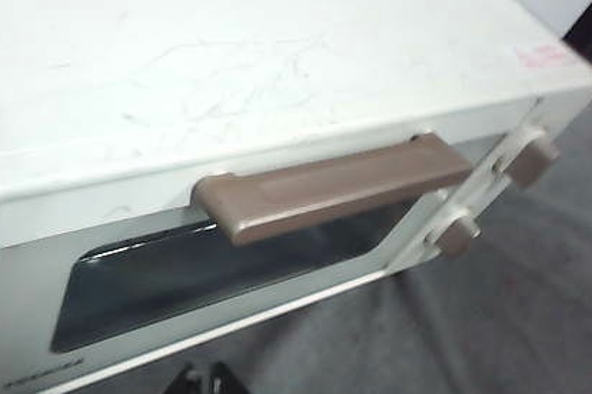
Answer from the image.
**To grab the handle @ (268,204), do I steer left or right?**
Confirmed: right.

